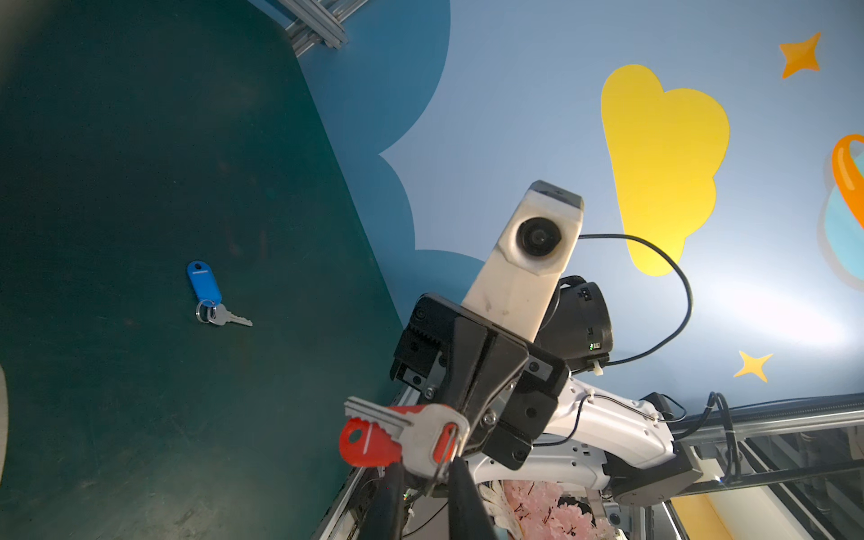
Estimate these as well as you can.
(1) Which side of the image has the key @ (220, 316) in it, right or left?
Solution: left
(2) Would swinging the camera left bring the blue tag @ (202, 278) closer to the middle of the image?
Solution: yes
